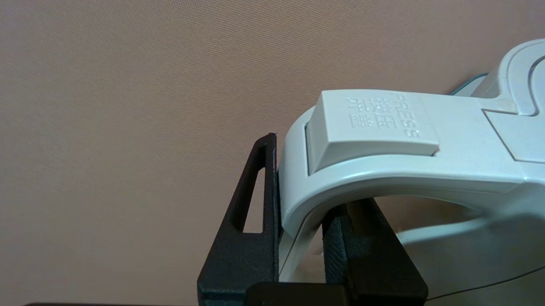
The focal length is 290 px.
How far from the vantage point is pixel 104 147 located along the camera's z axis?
249 mm

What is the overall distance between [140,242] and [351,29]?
29.6 centimetres

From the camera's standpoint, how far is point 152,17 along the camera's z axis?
21.2 cm

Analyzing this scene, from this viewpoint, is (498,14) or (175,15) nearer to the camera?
(175,15)

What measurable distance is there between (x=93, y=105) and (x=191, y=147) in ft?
0.279

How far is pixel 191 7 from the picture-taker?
216 mm

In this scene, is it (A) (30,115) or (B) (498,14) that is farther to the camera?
(B) (498,14)

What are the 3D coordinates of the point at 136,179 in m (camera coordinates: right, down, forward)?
(-0.127, 0.025, 0.272)

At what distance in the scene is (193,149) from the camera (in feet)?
0.896

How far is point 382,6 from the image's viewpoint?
0.843 feet

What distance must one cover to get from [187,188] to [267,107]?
113 mm

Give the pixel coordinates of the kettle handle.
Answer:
(388, 146)

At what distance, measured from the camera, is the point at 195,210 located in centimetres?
30.8

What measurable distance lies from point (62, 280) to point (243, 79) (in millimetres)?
286

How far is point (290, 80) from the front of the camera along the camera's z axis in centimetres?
26.6

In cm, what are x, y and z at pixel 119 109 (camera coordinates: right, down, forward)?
(-12.4, -3.5, 23.8)

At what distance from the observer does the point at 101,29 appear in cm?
20.7

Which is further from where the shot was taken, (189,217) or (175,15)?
(189,217)
